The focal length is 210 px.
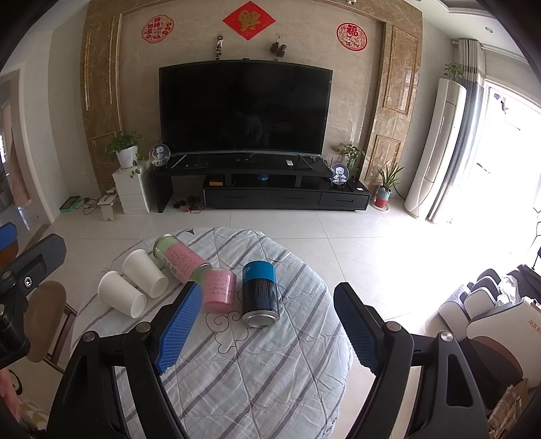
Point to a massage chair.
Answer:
(490, 311)

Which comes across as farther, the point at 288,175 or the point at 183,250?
the point at 288,175

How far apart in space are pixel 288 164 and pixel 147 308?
1.647m

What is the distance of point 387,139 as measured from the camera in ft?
5.773

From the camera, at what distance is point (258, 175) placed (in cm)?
185.1

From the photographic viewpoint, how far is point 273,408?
0.231 metres

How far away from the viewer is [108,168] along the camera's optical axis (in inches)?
64.52

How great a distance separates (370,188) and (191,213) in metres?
1.923

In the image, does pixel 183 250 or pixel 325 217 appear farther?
pixel 325 217

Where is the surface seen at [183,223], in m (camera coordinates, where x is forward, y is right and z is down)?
(1.670, -0.707, -0.069)

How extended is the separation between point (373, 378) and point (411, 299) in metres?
0.686

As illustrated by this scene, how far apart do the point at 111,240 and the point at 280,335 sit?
1760mm

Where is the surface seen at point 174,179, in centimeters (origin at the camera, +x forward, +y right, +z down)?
(200.1, -96.7, -54.4)

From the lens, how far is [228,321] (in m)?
0.351

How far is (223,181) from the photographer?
1712 millimetres

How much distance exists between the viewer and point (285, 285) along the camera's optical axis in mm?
421

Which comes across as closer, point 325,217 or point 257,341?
point 257,341

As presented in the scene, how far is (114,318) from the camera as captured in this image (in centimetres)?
31.0

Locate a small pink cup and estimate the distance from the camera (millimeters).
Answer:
(218, 290), 341 millimeters

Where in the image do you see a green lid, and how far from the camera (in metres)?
(179, 260), 0.373 metres
